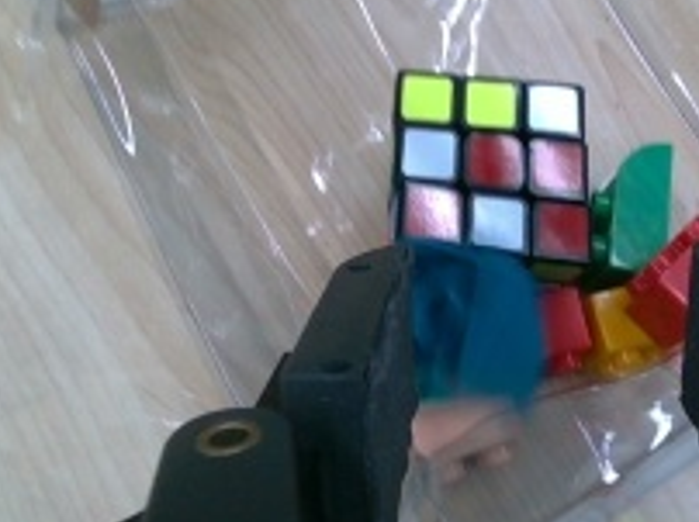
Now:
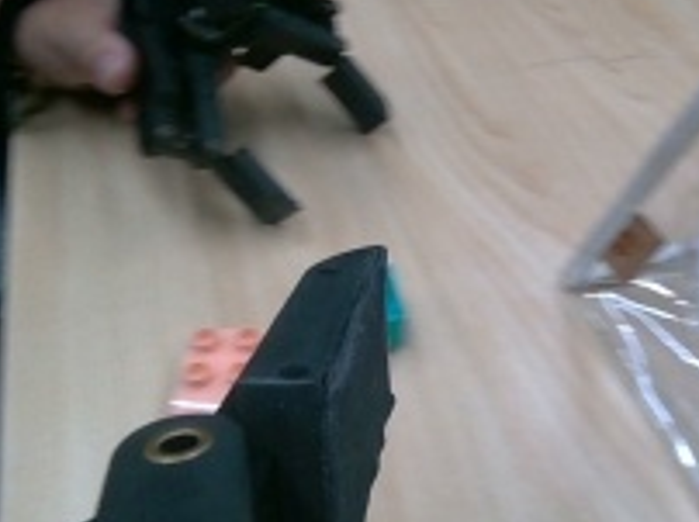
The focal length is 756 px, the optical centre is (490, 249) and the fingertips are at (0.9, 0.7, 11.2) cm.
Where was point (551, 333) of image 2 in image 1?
[26, 96]
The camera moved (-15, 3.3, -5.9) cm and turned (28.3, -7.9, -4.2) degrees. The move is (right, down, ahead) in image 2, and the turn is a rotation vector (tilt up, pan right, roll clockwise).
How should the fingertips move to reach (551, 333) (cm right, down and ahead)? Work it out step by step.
Same point in image 1: (26, 96)
Lens distortion: small
With the camera's turn undone = (26, 96) rotated by (-28.3, 7.9, 4.2) degrees = (153, 447)
Disparity in x = 153 - 551 = -398 px
Pixels from centre = 153 - 490 = -337 px
Depth = (focal length · move right - pixels from centre · move ahead) / disparity = (756 · (-15) - (-337) · (-5.9)) / (-398) = (-11340 - 1988.3) / (-398) = -13328.3 / (-398) = 33.5 cm
Right of the camera = (x - centre x) · depth / focal length = (551 - 490) · 33.5 / 756 = 2.7 cm
Down from the camera = (y - centre y) · depth / focal length = (333 - 249) · 33.5 / 756 = 3.7 cm
From the fingertips = (right, down, depth) - fingertips = (2.7, 3.7, 33.5) - (0.9, 0.7, 11.2) = (1.8, 3.0, 22.3) cm
Between the fingers? no
